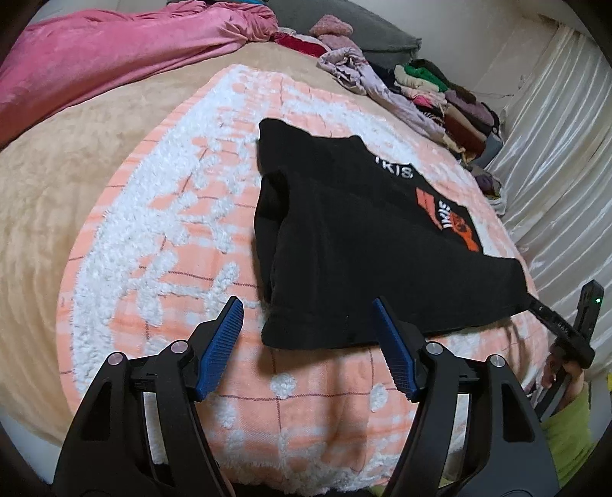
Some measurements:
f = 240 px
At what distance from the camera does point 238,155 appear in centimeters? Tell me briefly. Around 23.6 cm.
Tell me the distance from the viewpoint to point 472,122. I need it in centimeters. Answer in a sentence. It's roughly 140.6 cm from the lens.
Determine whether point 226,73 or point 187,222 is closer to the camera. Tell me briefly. Closer: point 187,222
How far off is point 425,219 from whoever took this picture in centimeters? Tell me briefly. Around 28.1 cm.
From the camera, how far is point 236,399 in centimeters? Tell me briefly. Approximately 11.6 cm.
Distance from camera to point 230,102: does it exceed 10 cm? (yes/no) yes
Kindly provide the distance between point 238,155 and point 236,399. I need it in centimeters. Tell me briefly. 22.7 cm or so.
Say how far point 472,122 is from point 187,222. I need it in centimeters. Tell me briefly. Close to 218.3 cm.
